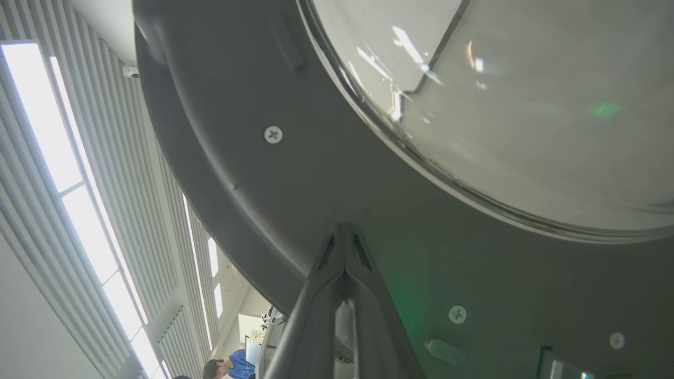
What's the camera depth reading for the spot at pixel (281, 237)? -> 118 mm
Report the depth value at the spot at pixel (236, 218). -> 118 mm
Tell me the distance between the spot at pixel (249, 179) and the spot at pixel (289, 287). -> 53 mm
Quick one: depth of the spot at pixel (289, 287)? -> 118 mm
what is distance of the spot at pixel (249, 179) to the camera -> 119 mm
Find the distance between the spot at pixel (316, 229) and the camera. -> 118 mm
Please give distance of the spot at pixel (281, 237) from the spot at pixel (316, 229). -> 16 mm
